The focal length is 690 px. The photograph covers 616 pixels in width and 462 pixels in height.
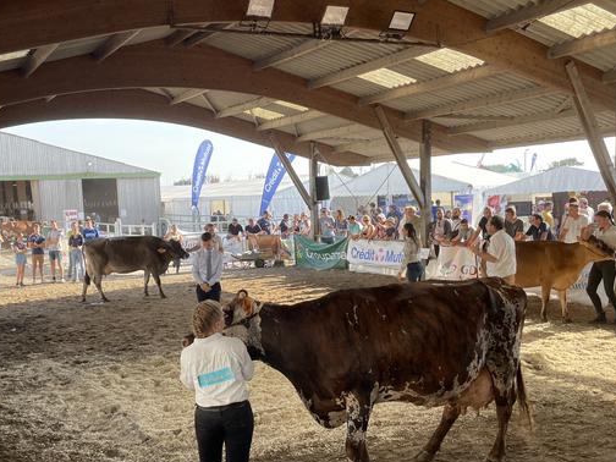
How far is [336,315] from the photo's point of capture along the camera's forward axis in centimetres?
493

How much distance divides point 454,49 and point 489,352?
25.5 ft

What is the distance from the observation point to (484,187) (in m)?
31.9

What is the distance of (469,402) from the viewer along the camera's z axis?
18.1ft

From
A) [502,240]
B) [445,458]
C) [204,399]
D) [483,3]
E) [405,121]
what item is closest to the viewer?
[204,399]

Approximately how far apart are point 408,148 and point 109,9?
16.1 metres

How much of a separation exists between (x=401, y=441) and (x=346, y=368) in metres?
1.55

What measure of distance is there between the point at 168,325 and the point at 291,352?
769 cm

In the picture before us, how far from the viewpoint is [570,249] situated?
11.6 meters

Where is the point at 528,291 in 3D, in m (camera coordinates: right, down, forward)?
(4.68, 1.30, 14.95)

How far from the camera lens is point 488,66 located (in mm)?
13630

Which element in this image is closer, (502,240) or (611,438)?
(611,438)

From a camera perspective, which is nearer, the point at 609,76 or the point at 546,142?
the point at 609,76

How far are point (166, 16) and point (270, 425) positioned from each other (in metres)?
6.24

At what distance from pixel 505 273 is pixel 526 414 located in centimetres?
428

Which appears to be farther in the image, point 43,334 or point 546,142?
point 546,142

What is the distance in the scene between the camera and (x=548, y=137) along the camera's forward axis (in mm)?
19735

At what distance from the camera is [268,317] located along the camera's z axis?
16.0 ft

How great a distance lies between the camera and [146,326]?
39.5 ft

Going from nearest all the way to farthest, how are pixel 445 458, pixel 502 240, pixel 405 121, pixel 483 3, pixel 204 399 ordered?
1. pixel 204 399
2. pixel 445 458
3. pixel 502 240
4. pixel 483 3
5. pixel 405 121

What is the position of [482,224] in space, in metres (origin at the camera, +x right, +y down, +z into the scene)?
(2.71, -0.10, 10.97)

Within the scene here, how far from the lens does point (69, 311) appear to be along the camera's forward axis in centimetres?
1430

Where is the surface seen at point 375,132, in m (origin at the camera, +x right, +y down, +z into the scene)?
(2.02, -2.95, 21.10)
